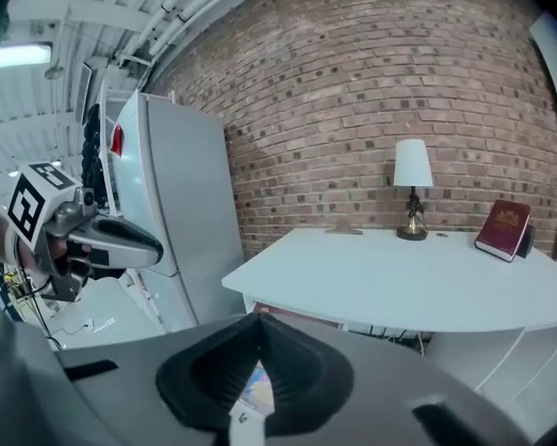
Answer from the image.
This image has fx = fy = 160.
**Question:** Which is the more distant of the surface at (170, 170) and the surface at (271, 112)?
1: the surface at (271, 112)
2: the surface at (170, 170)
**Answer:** 1

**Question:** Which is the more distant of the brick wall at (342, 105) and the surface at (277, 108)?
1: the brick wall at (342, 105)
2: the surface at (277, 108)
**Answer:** 2

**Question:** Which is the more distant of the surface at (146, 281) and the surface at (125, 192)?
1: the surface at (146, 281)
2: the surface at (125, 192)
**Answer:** 1

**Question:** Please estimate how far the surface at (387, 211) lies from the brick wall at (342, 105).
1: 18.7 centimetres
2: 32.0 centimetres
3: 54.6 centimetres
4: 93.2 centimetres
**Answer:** 3

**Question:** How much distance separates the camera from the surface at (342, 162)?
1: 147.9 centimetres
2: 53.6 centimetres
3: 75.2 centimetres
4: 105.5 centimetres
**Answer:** 3

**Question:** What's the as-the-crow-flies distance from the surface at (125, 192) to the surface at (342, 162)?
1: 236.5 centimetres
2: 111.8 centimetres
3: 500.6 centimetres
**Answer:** 2

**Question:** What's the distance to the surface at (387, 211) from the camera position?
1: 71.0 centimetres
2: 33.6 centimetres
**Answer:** 1

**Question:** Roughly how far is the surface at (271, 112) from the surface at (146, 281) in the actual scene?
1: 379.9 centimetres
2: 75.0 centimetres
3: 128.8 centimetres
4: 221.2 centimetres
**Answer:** 3

